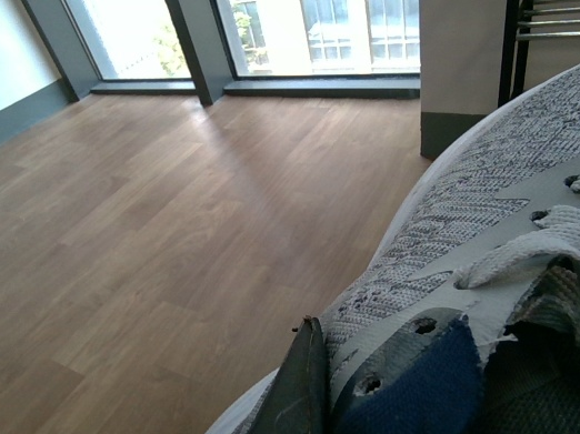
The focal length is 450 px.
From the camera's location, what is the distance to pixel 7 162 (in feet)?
5.789

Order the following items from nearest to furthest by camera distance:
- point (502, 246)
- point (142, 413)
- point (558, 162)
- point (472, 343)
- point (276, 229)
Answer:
point (472, 343) < point (502, 246) < point (558, 162) < point (142, 413) < point (276, 229)

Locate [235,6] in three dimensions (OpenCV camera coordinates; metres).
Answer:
(-0.196, -0.749, 1.593)

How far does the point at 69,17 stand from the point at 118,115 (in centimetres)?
50.9

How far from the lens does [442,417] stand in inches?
2.52

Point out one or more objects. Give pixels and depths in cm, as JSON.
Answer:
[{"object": "grey knit sneaker", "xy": [507, 185], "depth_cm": 11.8}]

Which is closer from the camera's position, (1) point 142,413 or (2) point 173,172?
(1) point 142,413

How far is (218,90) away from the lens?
1.657 m

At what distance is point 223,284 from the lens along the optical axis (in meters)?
0.880

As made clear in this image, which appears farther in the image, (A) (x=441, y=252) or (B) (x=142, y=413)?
(B) (x=142, y=413)

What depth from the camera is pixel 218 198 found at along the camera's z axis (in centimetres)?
115.2

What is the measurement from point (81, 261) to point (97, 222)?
163mm

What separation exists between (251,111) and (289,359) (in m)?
1.536

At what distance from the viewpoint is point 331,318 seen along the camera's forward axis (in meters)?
0.102

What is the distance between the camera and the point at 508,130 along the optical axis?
0.469 feet

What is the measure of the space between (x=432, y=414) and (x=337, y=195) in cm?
96.5

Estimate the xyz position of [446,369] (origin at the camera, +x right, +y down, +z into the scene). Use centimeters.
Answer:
(2.4, 2.3, 6.7)

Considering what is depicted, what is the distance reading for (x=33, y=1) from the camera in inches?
71.83
